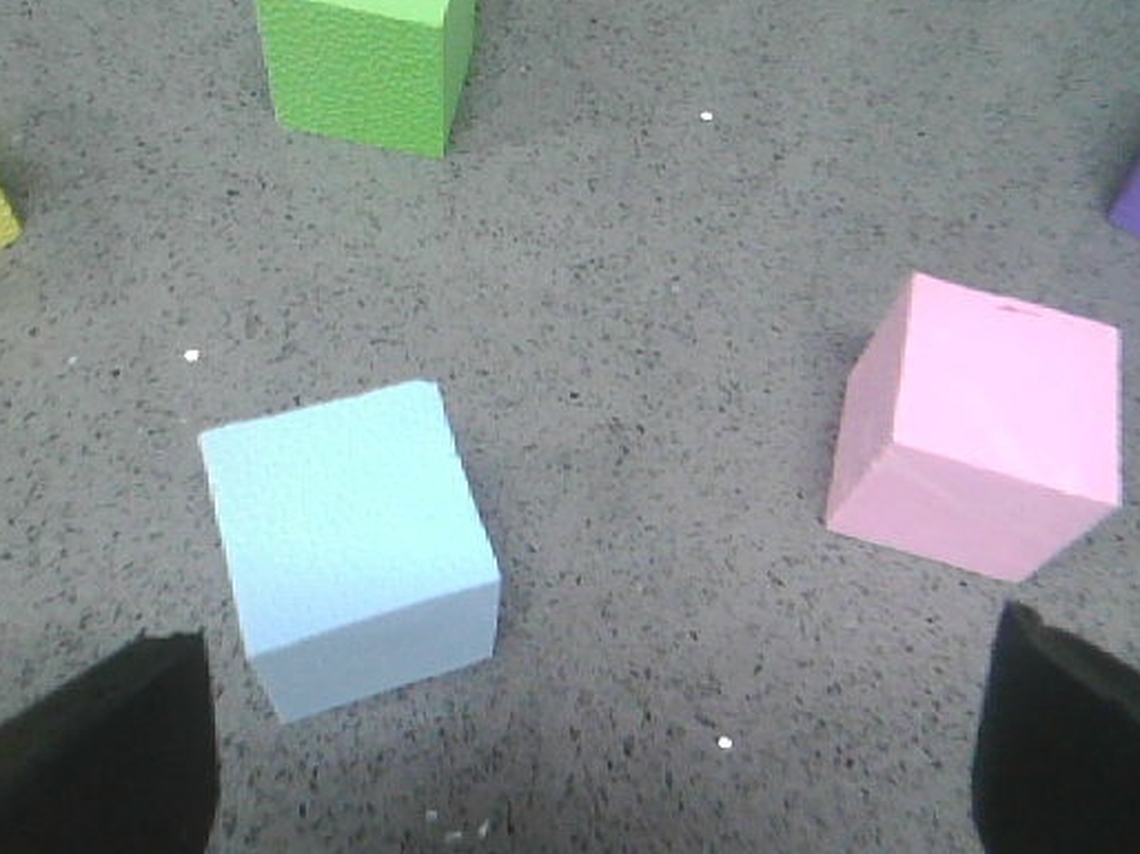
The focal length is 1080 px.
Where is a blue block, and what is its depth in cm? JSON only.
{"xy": [364, 577], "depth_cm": 25.3}
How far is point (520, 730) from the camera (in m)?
0.301
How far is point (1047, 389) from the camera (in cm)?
30.4
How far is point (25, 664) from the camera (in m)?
0.293
